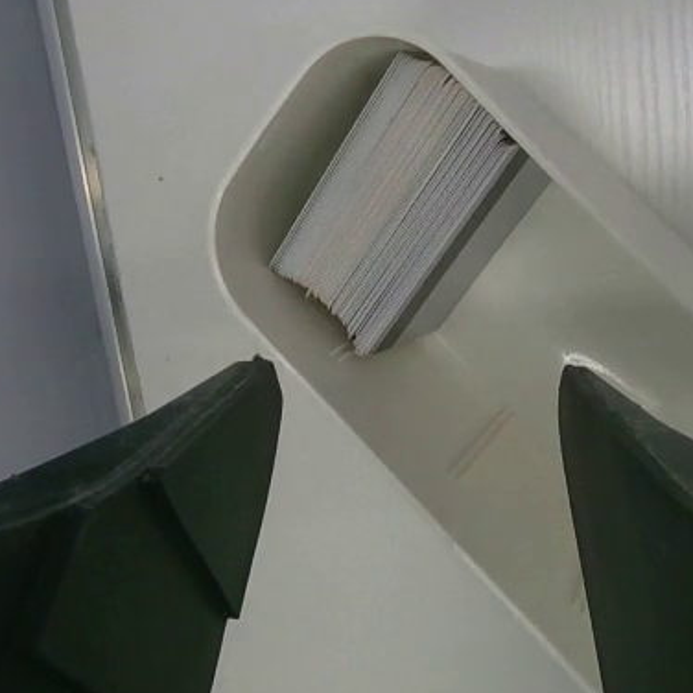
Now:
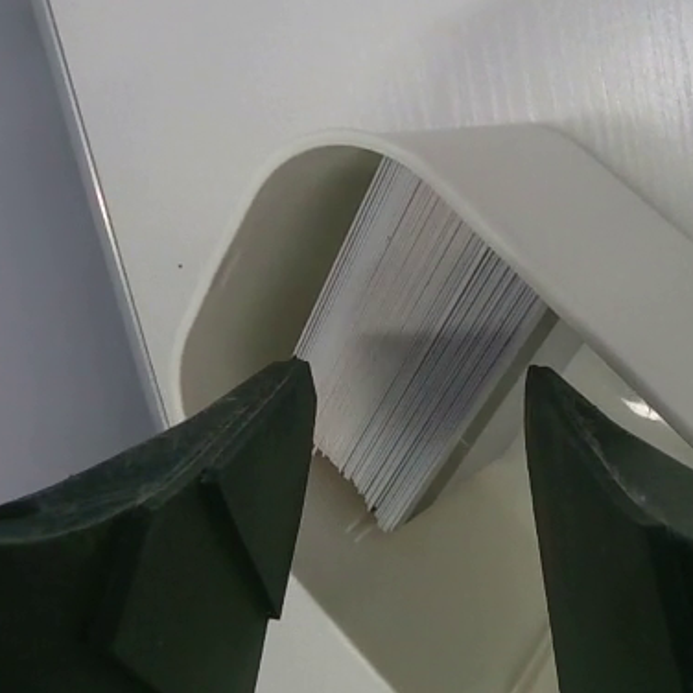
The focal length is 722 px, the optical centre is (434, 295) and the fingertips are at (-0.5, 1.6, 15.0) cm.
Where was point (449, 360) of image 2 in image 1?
[428, 211]
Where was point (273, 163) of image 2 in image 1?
[319, 51]
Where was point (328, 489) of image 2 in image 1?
[320, 321]
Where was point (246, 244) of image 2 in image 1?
[279, 125]
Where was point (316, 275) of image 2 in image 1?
[322, 157]
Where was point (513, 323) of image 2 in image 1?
[481, 176]
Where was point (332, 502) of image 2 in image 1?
[322, 331]
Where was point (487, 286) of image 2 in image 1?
[467, 147]
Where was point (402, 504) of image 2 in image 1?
[377, 331]
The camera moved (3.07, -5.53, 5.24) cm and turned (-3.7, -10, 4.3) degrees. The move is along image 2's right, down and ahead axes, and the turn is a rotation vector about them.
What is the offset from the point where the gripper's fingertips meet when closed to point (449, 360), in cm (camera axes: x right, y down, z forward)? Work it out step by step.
Same point in image 1: (428, 211)
Lens distortion: small
Corrected for the turn = (428, 211) rotated by (3.7, 10, -4.3) degrees = (547, 158)
Disparity in y = 158 - 360 = -202 px
Pixels from centre = 158 - 295 = -137 px
Depth = (focal length · move down - pixels from centre · move ahead) / disparity = (722 · (-5.53) - (-137) · 5.24) / (-202) = (-3992.66 - (-717.88)) / (-202) = -3274.78 / (-202) = 16.2 cm
Right of the camera = (x - centre x) · depth / focal length = (449 - 434) · 16.2 / 722 = 0.3 cm
Down from the camera = (y - centre y) · depth / focal length = (360 - 295) · 16.2 / 722 = 1.5 cm
Offset = (right, down, depth) - fingertips = (0.3, 1.5, 16.2) - (-0.5, 1.6, 15.0) = (0.8, -0.1, 1.2) cm
Between the fingers? maybe
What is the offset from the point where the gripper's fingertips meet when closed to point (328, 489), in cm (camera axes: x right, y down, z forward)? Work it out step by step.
Same point in image 1: (320, 321)
Lens distortion: small
Corrected for the turn = (320, 321) rotated by (3.7, 10, -4.3) degrees = (447, 278)
Disparity in y = 278 - 489 = -211 px
Pixels from centre = 278 - 295 = -17 px
Depth = (focal length · move down - pixels from centre · move ahead) / disparity = (722 · (-5.53) - (-17) · 5.24) / (-211) = (-3992.66 - (-89.08)) / (-211) = -3903.58 / (-211) = 18.5 cm
Right of the camera = (x - centre x) · depth / focal length = (328 - 434) · 18.5 / 722 = -2.7 cm
Down from the camera = (y - centre y) · depth / focal length = (489 - 295) · 18.5 / 722 = 5.0 cm
Offset = (right, down, depth) - fingertips = (-2.7, 5.0, 18.5) - (-0.5, 1.6, 15.0) = (-2.2, 3.4, 3.5) cm
Between the fingers? no
